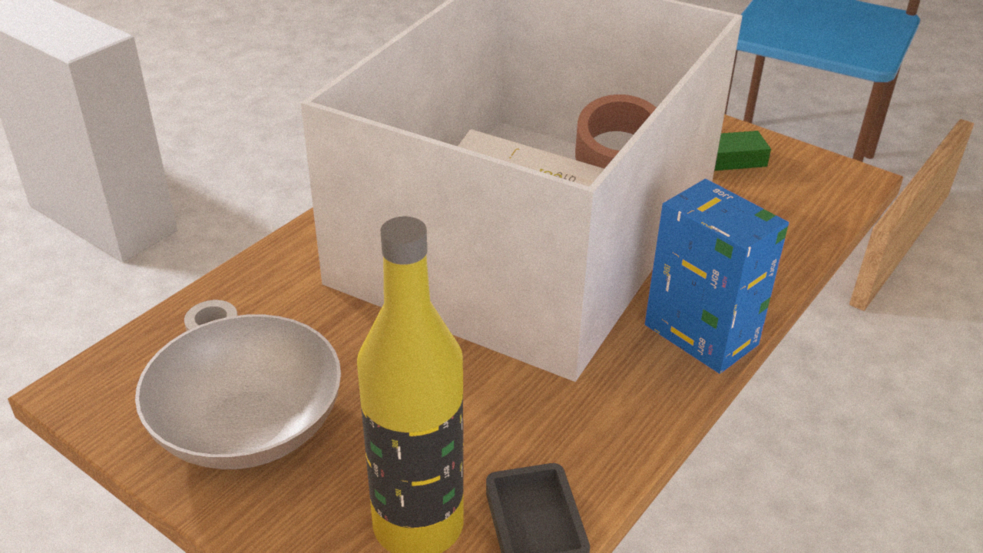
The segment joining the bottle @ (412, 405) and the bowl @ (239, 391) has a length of 30.9 centimeters.
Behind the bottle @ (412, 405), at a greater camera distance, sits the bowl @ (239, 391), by 24.9 centimeters.
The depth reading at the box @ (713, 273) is 92.7 centimeters.
